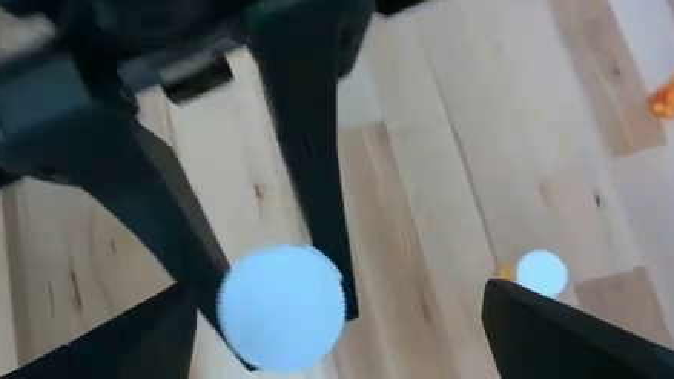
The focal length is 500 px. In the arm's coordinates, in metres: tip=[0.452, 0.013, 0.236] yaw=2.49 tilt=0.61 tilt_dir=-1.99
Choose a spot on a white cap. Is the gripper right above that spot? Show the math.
White cap: pixel (280, 299)
Where the gripper would land: (339, 304)
Gap right in the image ~ -0.011 m
Gap up in the image ~ 0.000 m
Image right, in the arm's axes = (cos(yaw), sin(yaw)) = (cos(2.49), sin(2.49)) = (-0.795, 0.606)
Image up, in the arm's axes = (-sin(yaw), cos(yaw)) = (-0.606, -0.795)
Move = gap right * image right + gap up * image up = -0.011 * (-0.795, 0.606) + 0.000 * (-0.606, -0.795) = (0.009, -0.007) m
New position = tip + move = (0.452, 0.013) + (0.009, -0.007) = (0.461, 0.006) m
Distance to move = sqrt(0.009**2 + (-0.007)**2) = 0.011 m
Lined up (within 0.02 m)? 0.011 < 0.02, so yes
